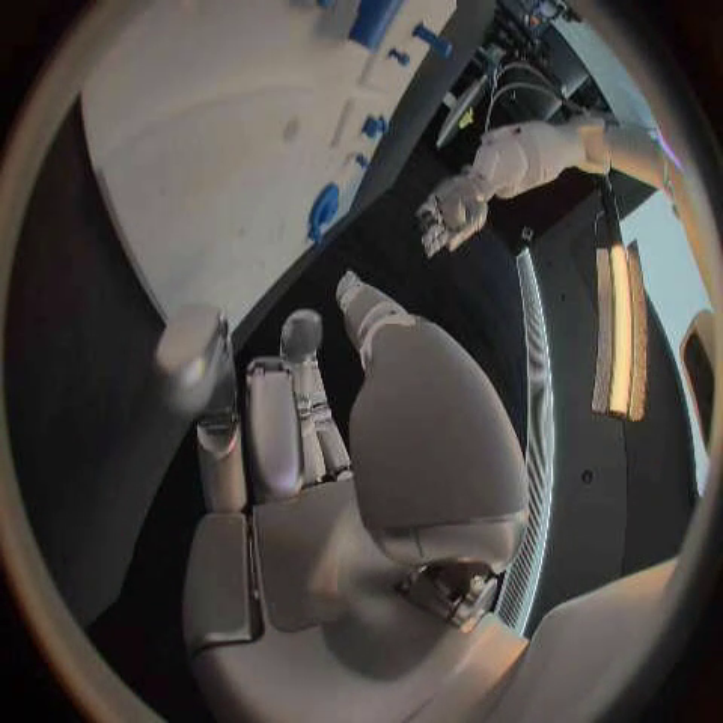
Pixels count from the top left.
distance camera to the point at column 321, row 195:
24.4 cm
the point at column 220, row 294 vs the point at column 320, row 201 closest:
The point at column 220, row 294
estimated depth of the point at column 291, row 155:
14.1 cm
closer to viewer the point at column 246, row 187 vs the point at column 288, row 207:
The point at column 246, row 187
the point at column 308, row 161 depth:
16.8 cm
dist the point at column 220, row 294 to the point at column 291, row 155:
12.6 cm
